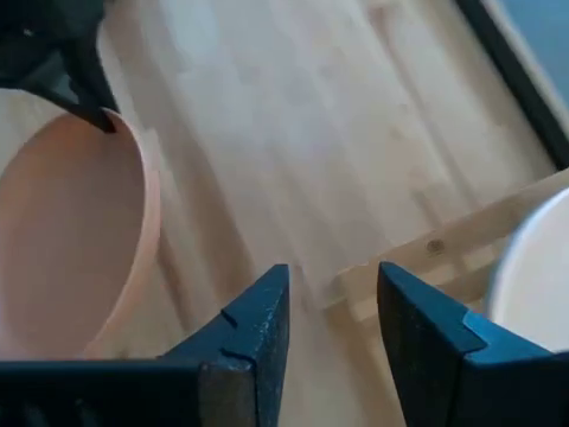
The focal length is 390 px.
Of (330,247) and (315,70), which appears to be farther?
(315,70)

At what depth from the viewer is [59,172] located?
30.1 centimetres

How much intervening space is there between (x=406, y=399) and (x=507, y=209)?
0.553ft

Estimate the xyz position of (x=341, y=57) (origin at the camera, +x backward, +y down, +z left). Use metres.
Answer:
(-0.423, -0.172, -0.064)

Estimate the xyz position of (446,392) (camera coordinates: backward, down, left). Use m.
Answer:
(-0.066, 0.031, -0.028)

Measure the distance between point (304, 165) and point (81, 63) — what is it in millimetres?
221

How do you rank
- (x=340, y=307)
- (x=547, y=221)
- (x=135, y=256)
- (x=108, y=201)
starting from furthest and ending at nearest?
(x=340, y=307), (x=108, y=201), (x=135, y=256), (x=547, y=221)

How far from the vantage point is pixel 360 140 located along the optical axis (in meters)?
0.403

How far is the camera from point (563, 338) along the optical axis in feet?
0.590

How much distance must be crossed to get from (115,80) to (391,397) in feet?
1.459

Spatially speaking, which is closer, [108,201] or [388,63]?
[108,201]

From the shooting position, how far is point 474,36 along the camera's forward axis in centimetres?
41.2

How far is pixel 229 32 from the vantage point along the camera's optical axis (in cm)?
44.3

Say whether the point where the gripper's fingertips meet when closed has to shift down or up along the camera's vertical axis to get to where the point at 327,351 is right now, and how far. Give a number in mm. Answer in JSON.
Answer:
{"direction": "down", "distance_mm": 113}

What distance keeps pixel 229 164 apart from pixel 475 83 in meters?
0.277

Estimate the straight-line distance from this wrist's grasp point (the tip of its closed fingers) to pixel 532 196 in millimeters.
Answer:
165

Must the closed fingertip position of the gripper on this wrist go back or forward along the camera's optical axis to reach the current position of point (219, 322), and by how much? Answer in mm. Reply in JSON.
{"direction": "back", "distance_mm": 39}

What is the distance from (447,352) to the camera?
0.065m

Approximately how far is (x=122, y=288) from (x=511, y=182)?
365mm

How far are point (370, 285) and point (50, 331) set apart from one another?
211 mm

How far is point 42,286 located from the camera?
0.276 metres

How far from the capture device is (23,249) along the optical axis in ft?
0.976

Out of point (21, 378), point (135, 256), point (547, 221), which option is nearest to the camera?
point (21, 378)

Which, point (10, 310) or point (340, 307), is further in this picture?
point (340, 307)

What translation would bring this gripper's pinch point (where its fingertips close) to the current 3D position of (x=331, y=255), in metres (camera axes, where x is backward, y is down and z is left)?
(-0.275, 0.023, -0.032)

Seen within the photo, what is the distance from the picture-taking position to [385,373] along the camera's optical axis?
0.358m

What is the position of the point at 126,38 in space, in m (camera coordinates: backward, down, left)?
(-0.454, -0.203, 0.183)
